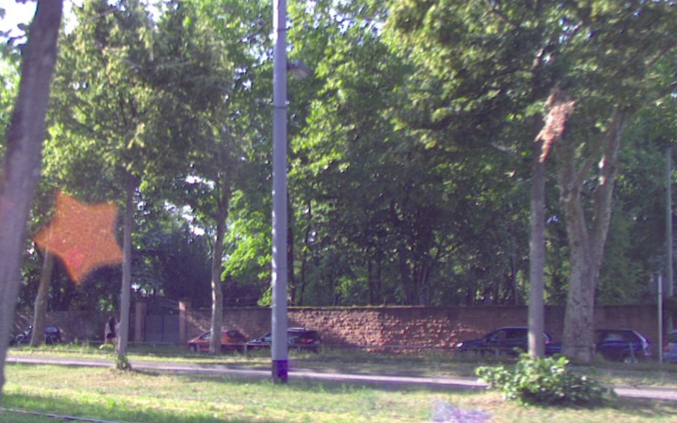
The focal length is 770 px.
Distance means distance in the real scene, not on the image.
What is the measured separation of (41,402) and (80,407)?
1059 millimetres

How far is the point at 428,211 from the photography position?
1440 inches

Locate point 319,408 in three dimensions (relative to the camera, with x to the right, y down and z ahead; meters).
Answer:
(-0.31, 3.15, 12.78)

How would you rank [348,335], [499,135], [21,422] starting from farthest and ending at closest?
[348,335], [499,135], [21,422]

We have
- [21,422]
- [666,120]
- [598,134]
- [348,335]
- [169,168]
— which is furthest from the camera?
[348,335]

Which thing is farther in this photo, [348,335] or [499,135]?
[348,335]

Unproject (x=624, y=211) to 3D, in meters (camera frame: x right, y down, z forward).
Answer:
(19.31, 0.29, 59.54)

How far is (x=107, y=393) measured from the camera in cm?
1485

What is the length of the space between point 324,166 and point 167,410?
41.0ft

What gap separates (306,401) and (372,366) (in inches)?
478

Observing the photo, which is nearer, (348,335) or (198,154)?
(198,154)

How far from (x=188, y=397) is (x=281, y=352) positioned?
2.34 m

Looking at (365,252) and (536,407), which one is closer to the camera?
(536,407)

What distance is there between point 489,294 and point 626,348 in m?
22.9

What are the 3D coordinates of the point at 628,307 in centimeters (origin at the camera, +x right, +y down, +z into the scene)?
(1230, 421, 3686)

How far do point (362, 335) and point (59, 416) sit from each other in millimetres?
30822

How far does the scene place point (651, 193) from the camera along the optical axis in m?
57.6

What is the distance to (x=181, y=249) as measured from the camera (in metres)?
62.2

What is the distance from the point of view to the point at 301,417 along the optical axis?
10980 mm

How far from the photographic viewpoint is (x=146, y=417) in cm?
1060

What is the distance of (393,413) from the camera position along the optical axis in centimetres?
1216

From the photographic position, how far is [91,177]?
64.1 feet

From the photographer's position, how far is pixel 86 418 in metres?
10.5
